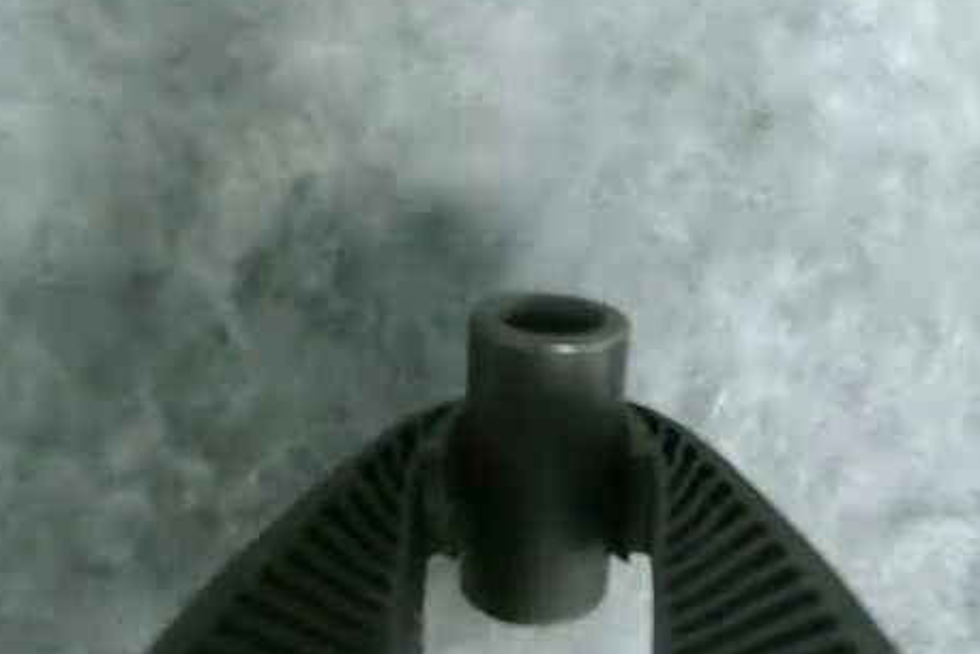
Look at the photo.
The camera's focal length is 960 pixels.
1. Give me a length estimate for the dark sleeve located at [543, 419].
3.9 centimeters.
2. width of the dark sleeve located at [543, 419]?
2.4 centimeters.
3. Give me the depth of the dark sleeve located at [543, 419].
10.7 centimeters.
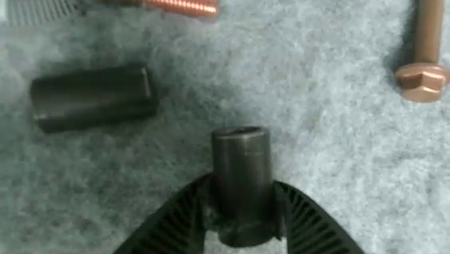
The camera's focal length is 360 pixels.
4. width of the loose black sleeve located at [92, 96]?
1.8 centimeters.
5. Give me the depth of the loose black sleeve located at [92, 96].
11.3 centimeters.
